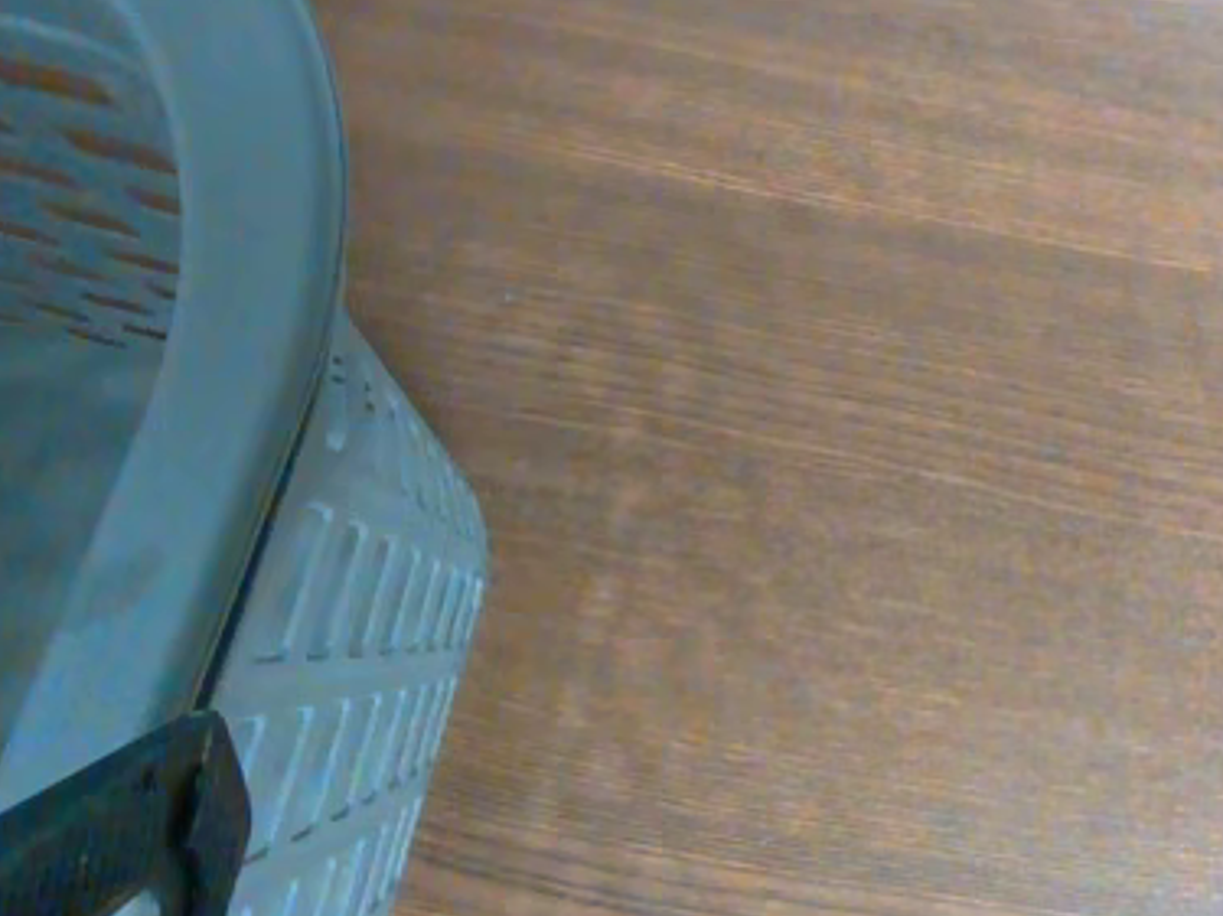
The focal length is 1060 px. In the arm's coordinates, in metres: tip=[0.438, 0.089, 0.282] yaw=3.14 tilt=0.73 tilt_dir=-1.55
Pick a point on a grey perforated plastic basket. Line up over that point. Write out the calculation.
Grey perforated plastic basket: at (73, 425)
Spot straight below the gripper: (779, 712)
Error right in the image: about -0.258 m
Error up in the image: about 0.098 m
Image right, in the arm's axes = (cos(yaw), sin(yaw)) = (cos(3.14), sin(3.14)) = (-1.000, 0.002)
Image up, in the arm's axes = (-sin(yaw), cos(yaw)) = (-0.002, -1.000)
Move = error right * image right + error up * image up = -0.258 * (-1.000, 0.002) + 0.098 * (-0.002, -1.000) = (0.258, -0.099) m
Goal = tip + move = (0.438, 0.089) + (0.258, -0.099) = (0.696, -0.010) m
Length of the move = sqrt(0.258^2 + (-0.099)^2) = 0.276 m
Lined up already (within 0.02 m)? 0.276 >= 0.02, so no
